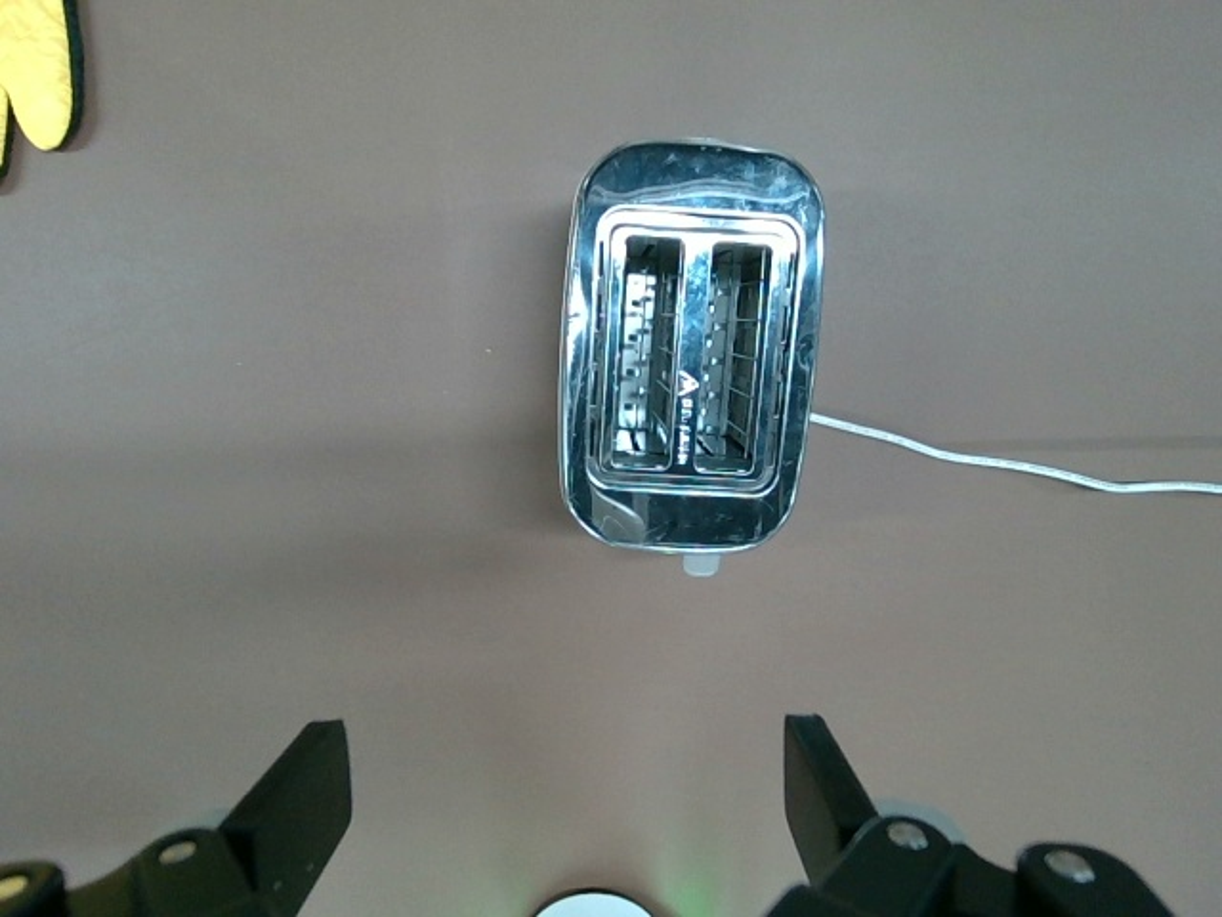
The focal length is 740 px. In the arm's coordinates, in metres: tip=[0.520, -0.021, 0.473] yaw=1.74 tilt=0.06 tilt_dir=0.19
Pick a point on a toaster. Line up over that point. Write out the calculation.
Toaster: pixel (694, 373)
Where the gripper would land: (592, 473)
Offset right in the image ~ 0.062 m
Offset up in the image ~ 0.061 m
Image right, in the arm's axes = (cos(yaw), sin(yaw)) = (cos(1.74), sin(1.74)) = (-0.168, 0.986)
Image up, in the arm's axes = (-sin(yaw), cos(yaw)) = (-0.986, -0.168)
Move = offset right * image right + offset up * image up = 0.062 * (-0.168, 0.986) + 0.061 * (-0.986, -0.168) = (-0.071, 0.051) m
Goal = tip + move = (0.520, -0.021) + (-0.071, 0.051) = (0.449, 0.030) m
Distance to move = sqrt((-0.071)**2 + 0.051**2) = 0.087 m
Lined up before moving (within 0.02 m)? 0.087 >= 0.02, so no
